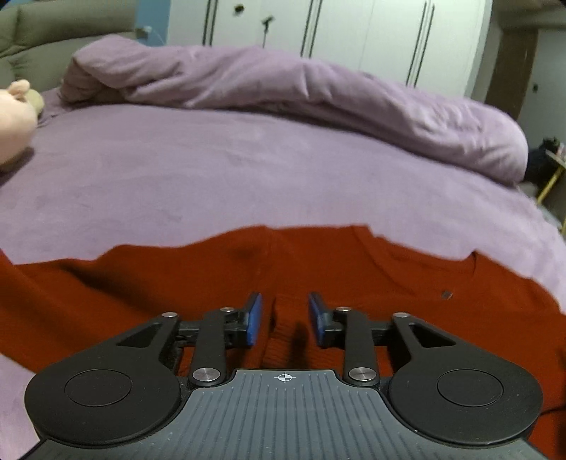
Q: Compute the depth of the bed near (248, 170) in camera coordinates. Report lengths in centimetres.
A: Somewhere near 37.7 centimeters.
Q: Is the point at (437, 316) or the point at (427, 63) the nearer one?
A: The point at (437, 316), I think.
Q: The point at (441, 228) nearer to the lens than the red garment near (212, 283)?
A: no
Q: From where the camera is, is the point at (397, 52) the more distant one compared to the point at (432, 151)?
A: yes
Q: how far away is the bed near (248, 170) from the red garment near (212, 283)
Report lengths in centimetres.
A: Just about 21.9 centimeters.
Q: Given 39 centimeters, is the point at (381, 226) nearer the camera than that?
A: yes
Q: Find the depth of the point at (202, 236). Report lengths in centimetres.
A: Somewhere near 25.3 centimeters.
